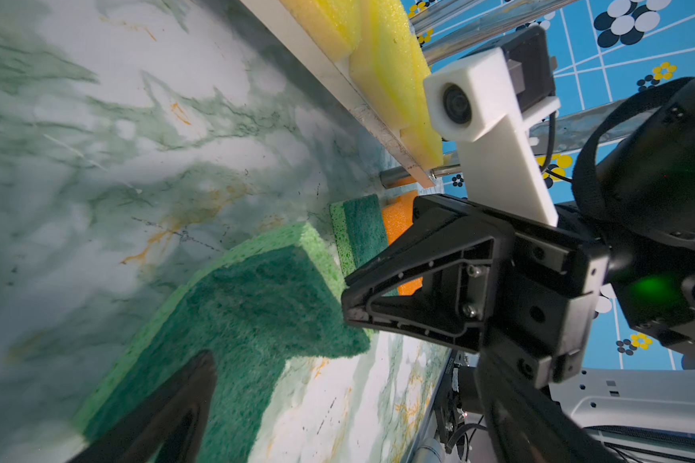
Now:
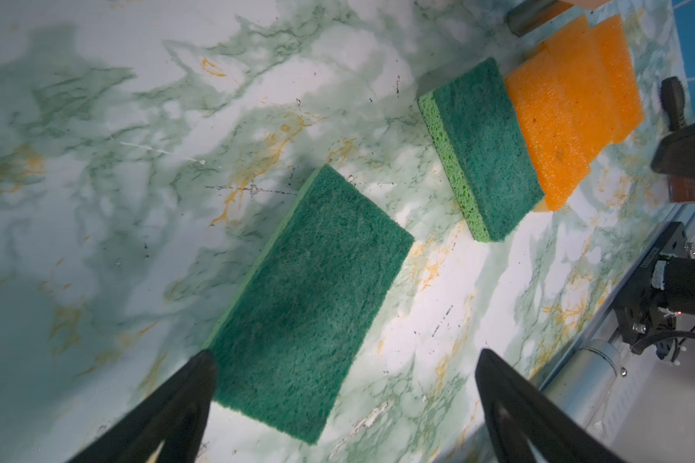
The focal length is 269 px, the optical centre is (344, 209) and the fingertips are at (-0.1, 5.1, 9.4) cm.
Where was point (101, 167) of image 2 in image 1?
[0, 151]
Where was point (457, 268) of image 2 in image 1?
[342, 358]
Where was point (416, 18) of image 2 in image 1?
[334, 151]
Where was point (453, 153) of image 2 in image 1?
[350, 252]
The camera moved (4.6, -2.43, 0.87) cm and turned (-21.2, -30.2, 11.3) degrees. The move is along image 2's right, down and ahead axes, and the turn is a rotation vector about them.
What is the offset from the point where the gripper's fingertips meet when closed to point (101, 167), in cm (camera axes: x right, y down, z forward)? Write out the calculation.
In image 1: (0, 151)
Lens distortion: small
Without the rotation = (0, 151) rotated by (21.2, 30.2, -11.3) degrees = (212, 118)
Disparity in x = 212 − 101 = 111 px
Pixels from centre = 212 − 344 = -132 px
Depth = (focal length × move right − pixels from centre × move ahead) ÷ disparity = (269 × 4.6 − (-132) × 0.87) ÷ 111 = (1237.4 − (-114.84)) ÷ 111 = 1352.24 ÷ 111 = 12.2 cm
Right of the camera = (x − centre x) × depth ÷ focal length = (101 − 344) × 12.2 ÷ 269 = -11.0 cm
Down from the camera = (y − centre y) × depth ÷ focal length = (167 − 209) × 12.2 ÷ 269 = -1.9 cm
Offset = (right, down, depth) − fingertips = (-11.0, -1.9, 12.2) − (-0.1, 5.1, 9.4) = (-10.9, -7.0, 2.8) cm
Would the fingertips close on that exact spot? no
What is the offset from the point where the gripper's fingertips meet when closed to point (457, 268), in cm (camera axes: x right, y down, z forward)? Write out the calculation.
In image 1: (342, 358)
Lens distortion: small
Without the rotation = (342, 358) rotated by (21.2, 30.2, -11.3) degrees = (511, 241)
Disparity in x = 511 − 457 = 54 px
Pixels from centre = 511 − 344 = 167 px
Depth = (focal length × move right − pixels from centre × move ahead) ÷ disparity = (269 × 4.6 − 167 × 0.87) ÷ 54 = (1237.4 − 145.29) ÷ 54 = 1092.11 ÷ 54 = 20.2 cm
Right of the camera ≈ 8.5 cm
Down from the camera ≈ 4.2 cm
Offset = (right, down, depth) − fingertips = (8.5, 4.2, 20.2) − (-0.1, 5.1, 9.4) = (8.6, -0.9, 10.8) cm
Would the fingertips close on that exact spot? no
